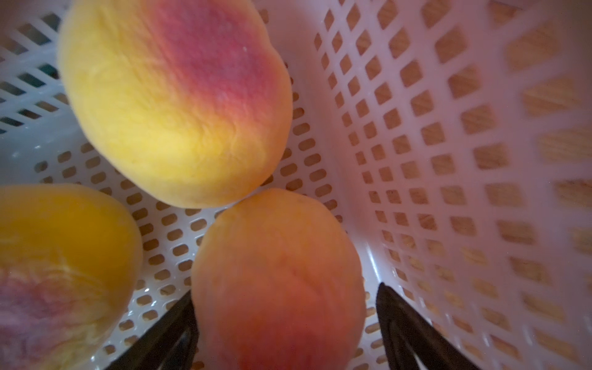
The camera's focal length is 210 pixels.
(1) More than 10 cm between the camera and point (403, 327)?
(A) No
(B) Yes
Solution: A
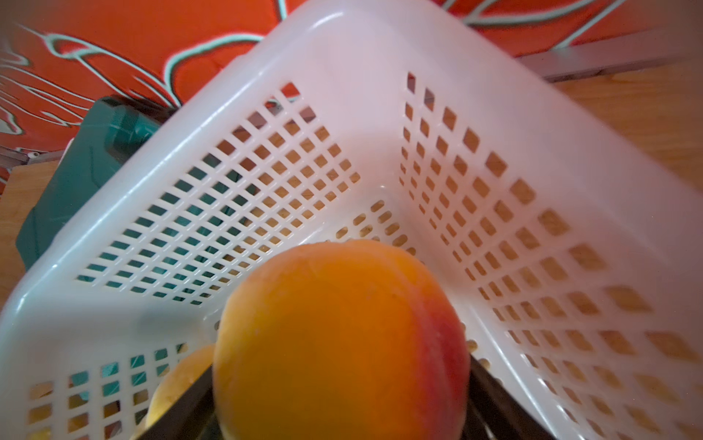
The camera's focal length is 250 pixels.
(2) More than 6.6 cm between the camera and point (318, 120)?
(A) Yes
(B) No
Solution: A
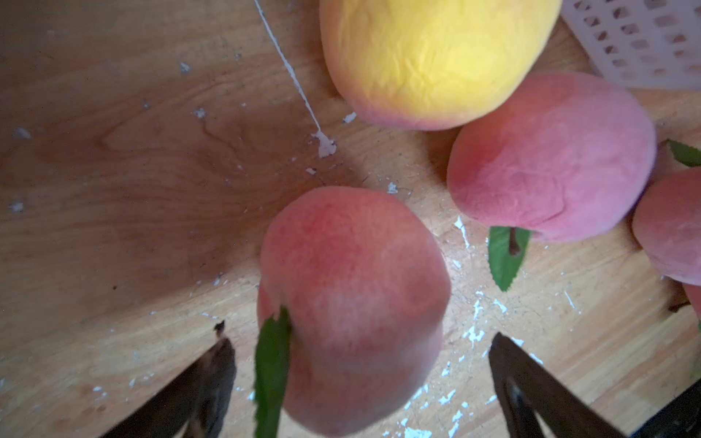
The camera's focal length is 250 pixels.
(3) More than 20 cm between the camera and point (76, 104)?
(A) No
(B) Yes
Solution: A
